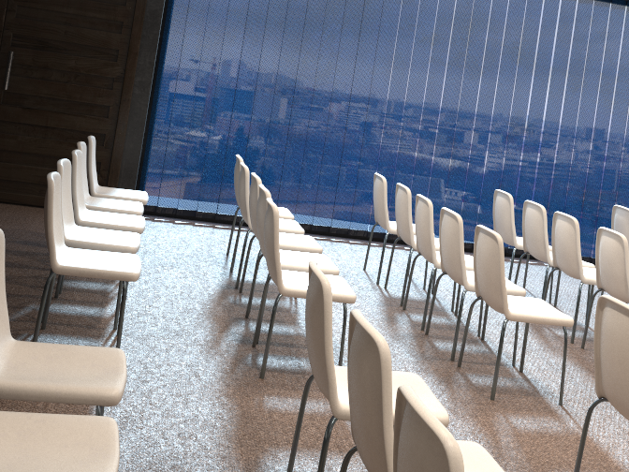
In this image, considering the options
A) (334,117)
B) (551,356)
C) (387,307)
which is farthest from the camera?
(334,117)

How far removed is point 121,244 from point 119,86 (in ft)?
11.7

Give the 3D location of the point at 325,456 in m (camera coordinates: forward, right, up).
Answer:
(3.00, 0.04, -0.73)

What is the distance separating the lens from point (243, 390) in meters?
4.37

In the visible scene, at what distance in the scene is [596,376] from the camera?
3.60 meters

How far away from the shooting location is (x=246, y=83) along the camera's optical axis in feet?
27.9

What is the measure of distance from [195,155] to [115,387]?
19.2 ft

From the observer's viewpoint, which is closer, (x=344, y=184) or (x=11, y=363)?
(x=11, y=363)

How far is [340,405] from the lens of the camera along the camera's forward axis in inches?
119

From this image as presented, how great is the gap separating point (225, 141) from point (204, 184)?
1.58ft

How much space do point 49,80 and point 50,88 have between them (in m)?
0.09

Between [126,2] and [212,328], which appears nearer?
[212,328]

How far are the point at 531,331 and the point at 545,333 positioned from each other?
10 cm

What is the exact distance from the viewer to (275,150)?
8.69 metres

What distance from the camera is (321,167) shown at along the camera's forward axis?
8.80m

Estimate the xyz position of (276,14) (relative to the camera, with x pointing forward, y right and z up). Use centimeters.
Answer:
(840, -41, 230)

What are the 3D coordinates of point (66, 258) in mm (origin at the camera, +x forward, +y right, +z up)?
(4517, -1319, -112)

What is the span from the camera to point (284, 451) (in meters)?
3.75

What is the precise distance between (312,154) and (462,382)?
422 centimetres

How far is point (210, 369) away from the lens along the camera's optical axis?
4.58 metres

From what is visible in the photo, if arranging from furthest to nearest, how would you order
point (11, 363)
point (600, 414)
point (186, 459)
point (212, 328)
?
point (212, 328) → point (600, 414) → point (186, 459) → point (11, 363)

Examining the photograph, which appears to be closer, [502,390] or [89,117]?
[502,390]

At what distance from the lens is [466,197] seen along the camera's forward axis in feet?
30.0
